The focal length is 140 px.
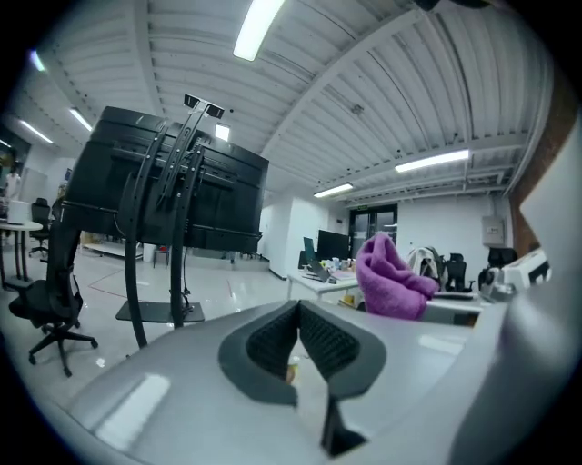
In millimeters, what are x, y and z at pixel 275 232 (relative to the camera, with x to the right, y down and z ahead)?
(-526, -2, 3852)

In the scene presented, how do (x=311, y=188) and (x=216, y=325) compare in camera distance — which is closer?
(x=216, y=325)

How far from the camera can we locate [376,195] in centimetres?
345.6

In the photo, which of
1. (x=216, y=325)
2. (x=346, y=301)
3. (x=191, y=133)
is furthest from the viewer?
(x=346, y=301)

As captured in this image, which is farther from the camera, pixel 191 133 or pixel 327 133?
pixel 327 133

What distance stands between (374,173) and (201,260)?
14.863 feet

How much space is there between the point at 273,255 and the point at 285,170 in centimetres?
226.0

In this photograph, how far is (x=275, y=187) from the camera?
3962mm

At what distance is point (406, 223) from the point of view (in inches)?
119.23

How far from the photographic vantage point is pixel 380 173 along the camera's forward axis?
7.894 ft

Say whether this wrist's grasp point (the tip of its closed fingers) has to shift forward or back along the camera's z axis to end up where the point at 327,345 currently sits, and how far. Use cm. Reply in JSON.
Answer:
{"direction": "back", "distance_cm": 3.8}

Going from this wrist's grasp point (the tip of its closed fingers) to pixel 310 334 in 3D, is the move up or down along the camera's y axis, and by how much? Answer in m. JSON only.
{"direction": "down", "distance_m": 0.024}

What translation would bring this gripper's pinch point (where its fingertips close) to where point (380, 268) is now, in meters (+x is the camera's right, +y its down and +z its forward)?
(0.082, -0.017, 0.017)

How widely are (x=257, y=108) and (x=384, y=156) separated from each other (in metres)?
2.31

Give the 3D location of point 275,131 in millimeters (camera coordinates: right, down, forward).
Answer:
(-273, -1575, 1830)

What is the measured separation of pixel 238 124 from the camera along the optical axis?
1.84 metres

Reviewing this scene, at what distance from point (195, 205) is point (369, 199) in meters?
4.13

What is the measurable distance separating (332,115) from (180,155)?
1.97m

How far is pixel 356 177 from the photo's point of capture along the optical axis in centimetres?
281.4

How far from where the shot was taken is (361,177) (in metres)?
2.72

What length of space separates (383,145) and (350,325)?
2795 mm

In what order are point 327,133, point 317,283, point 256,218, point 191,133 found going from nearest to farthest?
point 191,133 < point 256,218 < point 317,283 < point 327,133

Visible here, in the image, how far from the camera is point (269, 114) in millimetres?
1652

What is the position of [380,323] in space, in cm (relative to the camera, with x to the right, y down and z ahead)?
(4.8, 5.0, 6.0)

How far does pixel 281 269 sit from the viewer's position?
11.042ft

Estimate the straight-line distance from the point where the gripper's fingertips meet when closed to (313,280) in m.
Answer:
1.12
